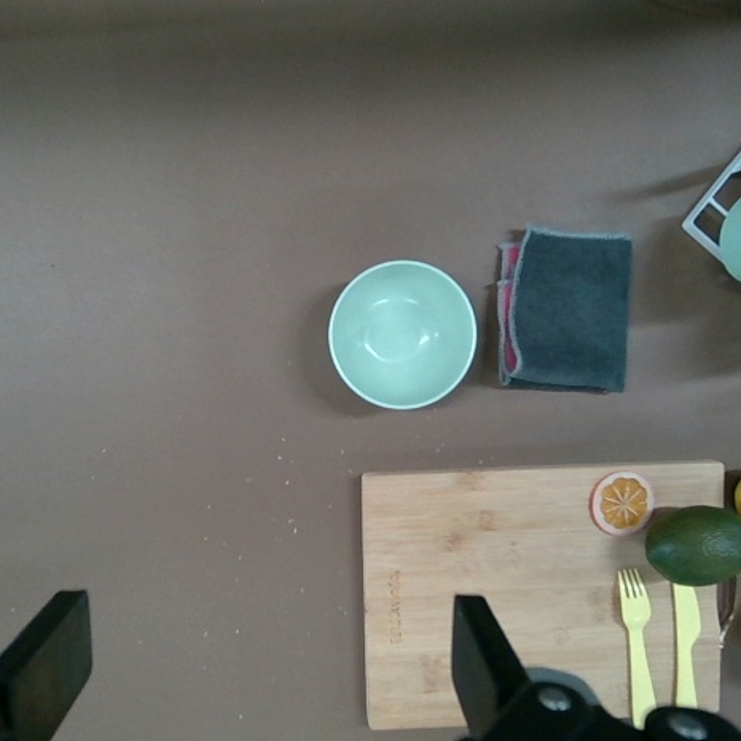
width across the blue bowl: 0.12 m
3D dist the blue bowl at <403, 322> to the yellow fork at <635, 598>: 0.32 m
